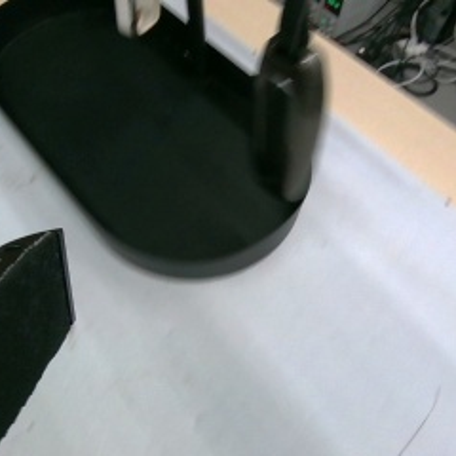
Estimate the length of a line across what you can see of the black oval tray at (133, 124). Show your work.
True span: about 14.8 cm
Edge pixels: (67, 183), (222, 58)
Span in the image = sqrt((222 - 67)^2 + (183 - 58)^2) = 199 px
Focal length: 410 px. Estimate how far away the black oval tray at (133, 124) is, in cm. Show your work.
Distance = focal length * true span / span in the image = 410 * 14.8 / 199 = 30.5 cm
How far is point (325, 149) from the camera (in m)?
0.307
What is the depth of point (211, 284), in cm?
25.2
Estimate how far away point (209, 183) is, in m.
0.286
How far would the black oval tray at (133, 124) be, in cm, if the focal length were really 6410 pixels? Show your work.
Distance = focal length * true span / span in the image = 6410 * 14.8 / 199 = 476.7 cm
